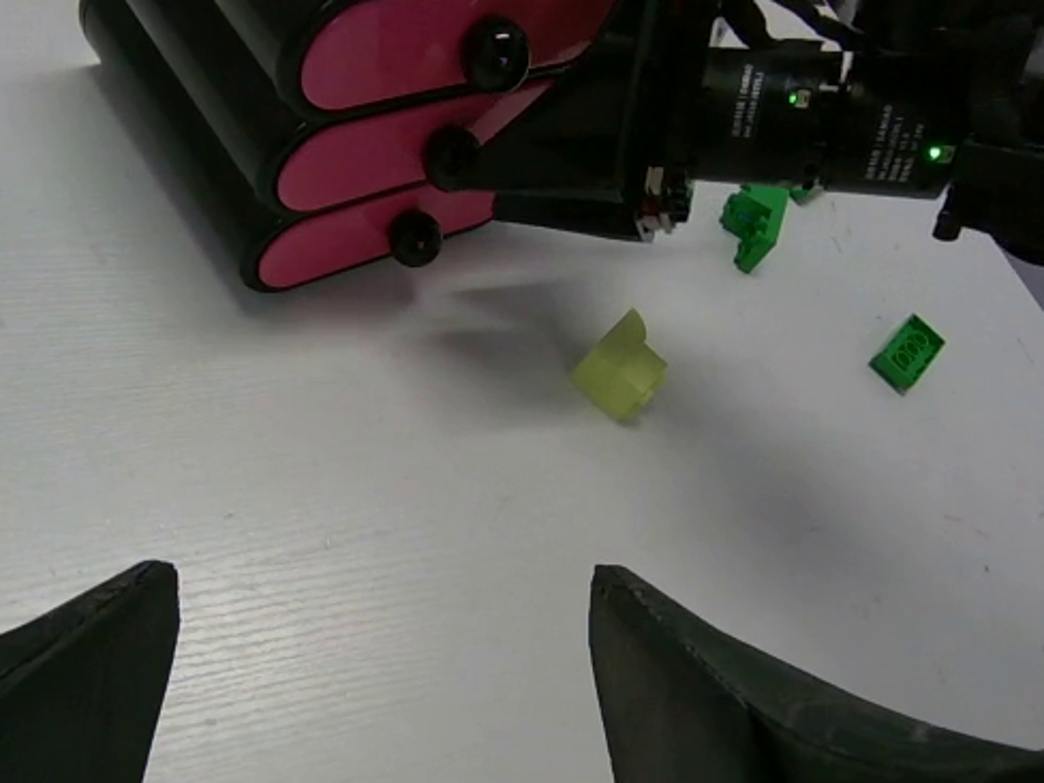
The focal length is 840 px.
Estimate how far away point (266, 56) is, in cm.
32.2
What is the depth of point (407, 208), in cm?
45.0
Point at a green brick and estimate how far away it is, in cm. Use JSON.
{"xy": [910, 351], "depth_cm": 58.9}
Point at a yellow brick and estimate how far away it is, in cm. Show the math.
Pixel: (621, 366)
Endpoints: (594, 406), (649, 346)
Span in the image = √((649 - 594)² + (406 - 346)²) = 81 px
True span ≈ 4.6 cm
Depth = focal length · true span / span in the image = 840 · 4.6 / 81 = 47.7 cm
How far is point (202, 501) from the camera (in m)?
0.40
